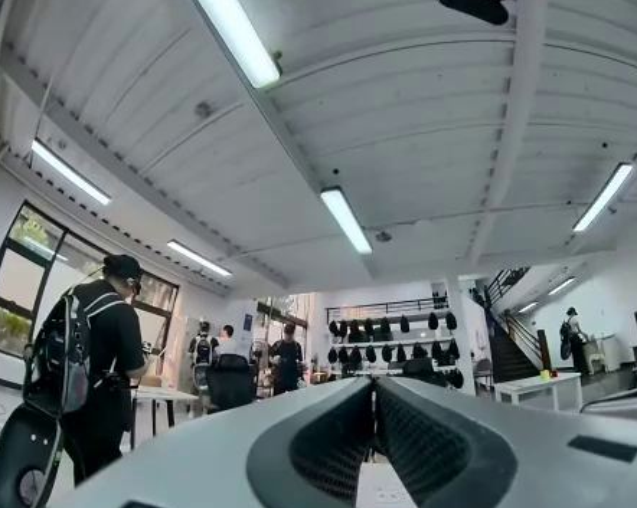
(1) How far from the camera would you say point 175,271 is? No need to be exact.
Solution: 477 cm
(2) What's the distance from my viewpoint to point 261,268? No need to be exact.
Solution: 453 cm
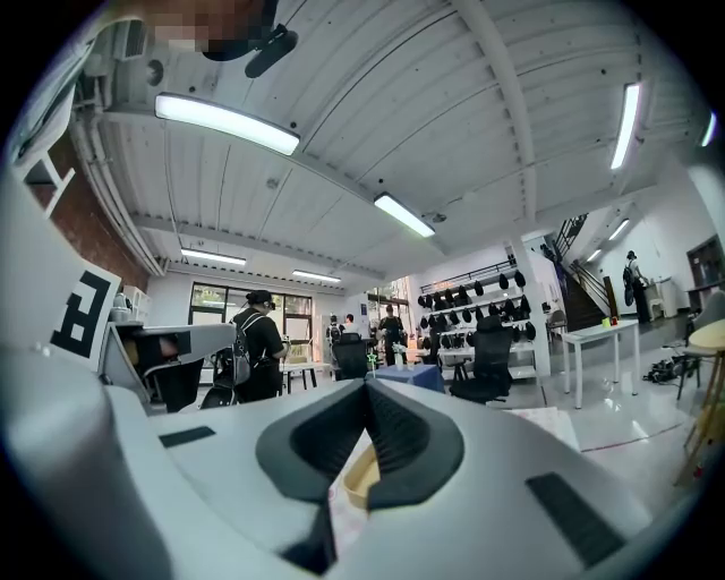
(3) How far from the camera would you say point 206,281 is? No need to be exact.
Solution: 371 cm
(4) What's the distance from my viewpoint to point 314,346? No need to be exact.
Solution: 546 cm
